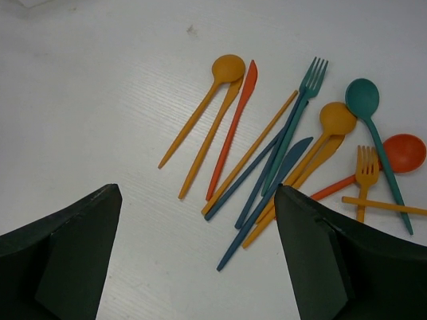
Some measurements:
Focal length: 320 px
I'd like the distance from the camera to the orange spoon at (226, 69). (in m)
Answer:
0.397 metres
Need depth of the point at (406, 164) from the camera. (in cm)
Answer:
34.3 centimetres
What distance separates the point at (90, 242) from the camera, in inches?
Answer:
4.3 inches
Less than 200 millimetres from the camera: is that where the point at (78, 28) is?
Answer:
no
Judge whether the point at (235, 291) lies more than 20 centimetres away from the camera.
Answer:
yes
